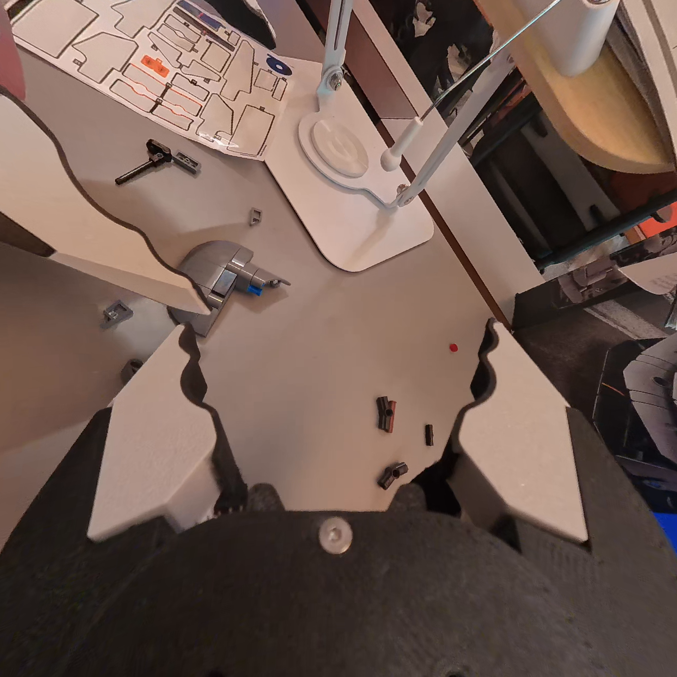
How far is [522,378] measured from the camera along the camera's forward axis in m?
0.090

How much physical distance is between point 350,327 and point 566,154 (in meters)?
1.108

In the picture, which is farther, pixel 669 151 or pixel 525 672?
pixel 669 151

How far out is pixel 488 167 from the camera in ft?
3.355

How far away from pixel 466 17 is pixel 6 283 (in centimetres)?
211.4

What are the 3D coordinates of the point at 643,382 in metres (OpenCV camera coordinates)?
(0.291, 0.042, 0.271)

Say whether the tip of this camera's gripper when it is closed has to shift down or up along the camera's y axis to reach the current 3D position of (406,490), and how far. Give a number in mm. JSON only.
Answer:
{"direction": "down", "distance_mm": 47}

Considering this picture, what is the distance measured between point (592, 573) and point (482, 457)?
2.4 cm

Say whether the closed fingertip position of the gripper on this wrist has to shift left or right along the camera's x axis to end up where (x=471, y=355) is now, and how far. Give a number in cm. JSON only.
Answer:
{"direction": "right", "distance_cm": 13.6}

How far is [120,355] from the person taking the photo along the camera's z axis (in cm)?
14.7

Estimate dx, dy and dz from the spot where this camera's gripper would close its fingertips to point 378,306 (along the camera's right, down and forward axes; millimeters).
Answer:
(35, -13, 96)

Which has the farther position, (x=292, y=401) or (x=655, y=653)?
(x=292, y=401)

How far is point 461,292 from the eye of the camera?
31.7cm

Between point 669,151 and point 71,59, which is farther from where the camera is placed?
point 71,59

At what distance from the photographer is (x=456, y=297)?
31.0cm

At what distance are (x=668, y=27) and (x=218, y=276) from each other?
0.219 m

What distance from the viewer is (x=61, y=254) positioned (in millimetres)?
89

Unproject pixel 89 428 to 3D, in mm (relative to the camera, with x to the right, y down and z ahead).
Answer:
(-63, 23, 72)

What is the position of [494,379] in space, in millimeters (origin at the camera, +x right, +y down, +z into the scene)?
(49, 13, 89)

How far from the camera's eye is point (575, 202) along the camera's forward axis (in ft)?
3.013

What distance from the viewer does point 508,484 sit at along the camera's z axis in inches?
2.42

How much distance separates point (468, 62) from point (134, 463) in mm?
2798

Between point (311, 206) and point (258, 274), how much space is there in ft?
0.324

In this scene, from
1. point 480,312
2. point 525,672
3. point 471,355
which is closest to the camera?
point 525,672

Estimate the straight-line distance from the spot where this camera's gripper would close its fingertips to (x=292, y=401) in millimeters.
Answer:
71

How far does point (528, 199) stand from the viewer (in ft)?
3.246

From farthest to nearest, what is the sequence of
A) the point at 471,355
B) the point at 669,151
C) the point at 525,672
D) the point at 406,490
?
the point at 471,355
the point at 669,151
the point at 406,490
the point at 525,672
